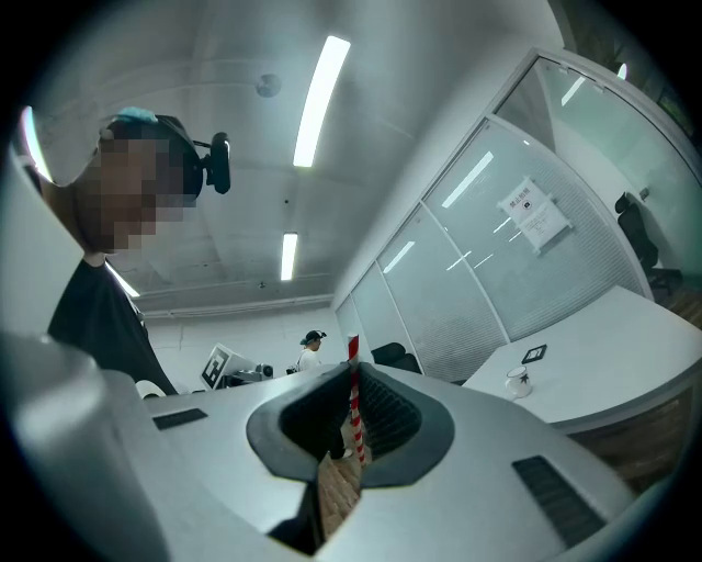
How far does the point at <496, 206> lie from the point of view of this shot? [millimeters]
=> About 1026 mm from the camera.
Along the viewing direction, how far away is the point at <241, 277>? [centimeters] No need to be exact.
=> Roughly 360 cm from the viewpoint.
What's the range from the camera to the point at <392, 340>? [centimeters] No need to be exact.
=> 230 cm or so.
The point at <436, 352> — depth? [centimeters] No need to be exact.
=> Depth: 166 cm.
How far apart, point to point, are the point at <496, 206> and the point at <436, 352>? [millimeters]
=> About 1555 mm, straight-line.
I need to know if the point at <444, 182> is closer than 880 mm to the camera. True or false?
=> False
